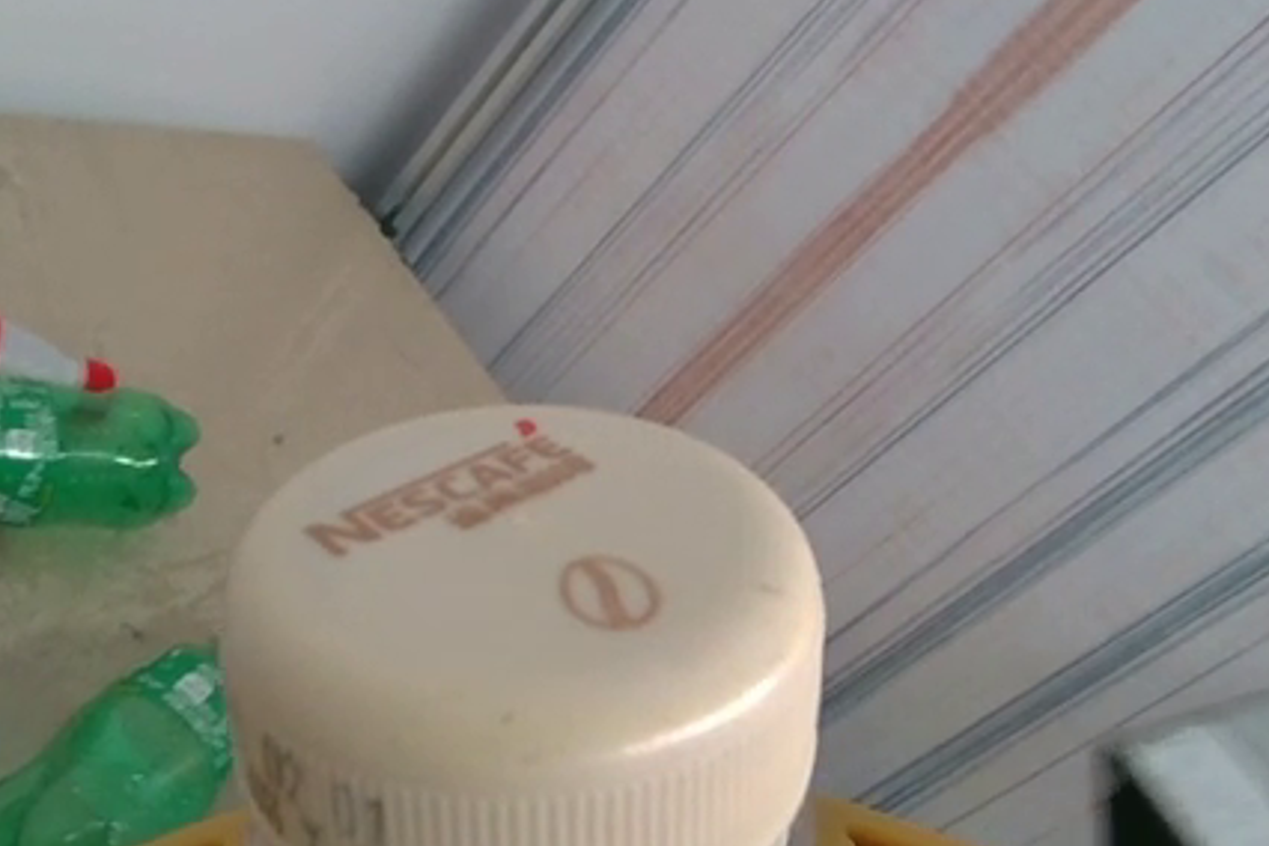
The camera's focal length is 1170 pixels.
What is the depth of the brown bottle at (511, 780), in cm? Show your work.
Physical size ≈ 3.2 cm
Edge pixels: (245, 780), (808, 780)
Size in pixels = 808 − 245 = 563 px
Distance = focal length × physical size / size in pixels = 1170 × 3.2 / 563 = 6.7 cm
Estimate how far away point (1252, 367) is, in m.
0.63
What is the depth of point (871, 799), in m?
0.78
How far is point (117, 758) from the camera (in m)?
0.39
